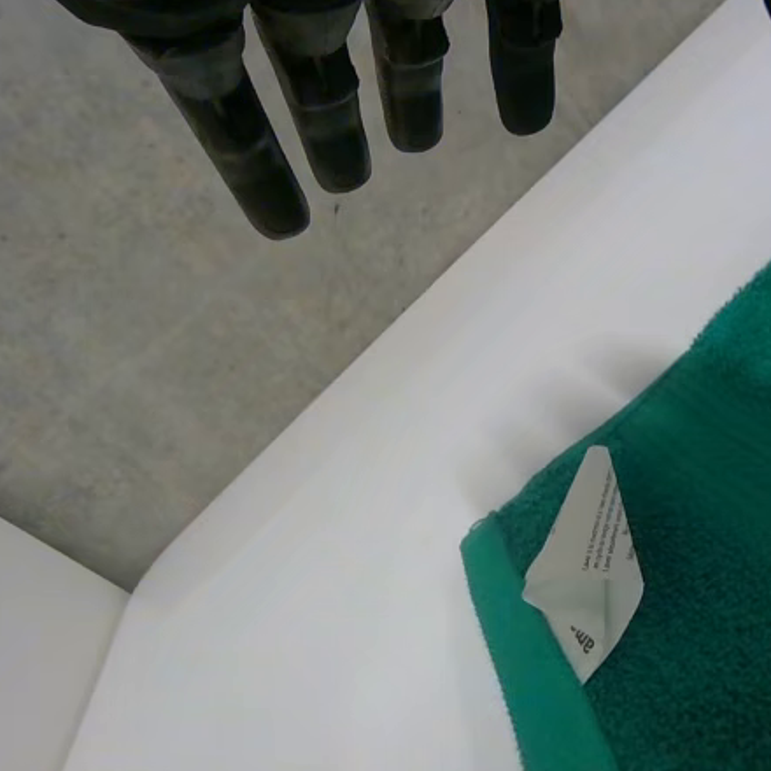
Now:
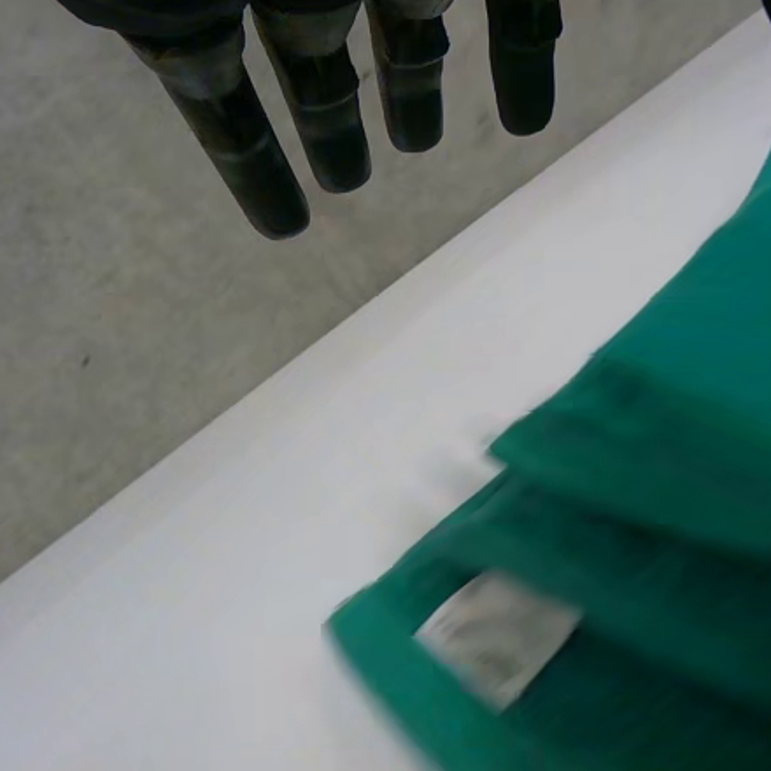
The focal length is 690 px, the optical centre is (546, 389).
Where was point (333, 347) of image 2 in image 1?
[572, 173]
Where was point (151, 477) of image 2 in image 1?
[407, 320]
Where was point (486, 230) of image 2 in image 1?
[725, 25]
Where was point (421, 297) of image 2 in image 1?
[668, 103]
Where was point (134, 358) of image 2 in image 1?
[378, 202]
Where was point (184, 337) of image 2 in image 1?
[422, 177]
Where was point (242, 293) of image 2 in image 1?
[472, 126]
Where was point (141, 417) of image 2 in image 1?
[389, 263]
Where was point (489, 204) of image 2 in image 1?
[716, 2]
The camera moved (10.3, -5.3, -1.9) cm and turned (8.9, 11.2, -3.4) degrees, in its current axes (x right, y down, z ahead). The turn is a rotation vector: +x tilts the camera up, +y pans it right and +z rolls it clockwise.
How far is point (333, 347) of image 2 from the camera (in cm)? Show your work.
In image 1: (572, 173)
Lens distortion: small
With the camera's turn undone = (572, 173) rotated by (-8.9, -11.2, 3.4) degrees = (447, 283)
Shift in x = 447 − 333 = 114 px
Pixels from centre = 447 − 546 = -99 px
Depth = (focal length × move right − pixels from centre × move ahead) ÷ shift = (690 × 10.3 − (-99) × (-1.9)) ÷ 114 = (7107 − 188.1) ÷ 114 = 6918.9 ÷ 114 = 60.7 cm
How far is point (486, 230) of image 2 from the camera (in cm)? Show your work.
In image 1: (725, 25)
Lens distortion: small
With the camera's turn undone = (725, 25) rotated by (-8.9, -11.2, 3.4) degrees = (596, 168)
Shift in x = 596 − 486 = 110 px
Pixels from centre = 596 − 546 = 50 px
Depth = (focal length × move right − pixels from centre × move ahead) ÷ shift = (690 × 10.3 − 50 × (-1.9)) ÷ 110 = (7107 − (-95)) ÷ 110 = 7202 ÷ 110 = 65.5 cm
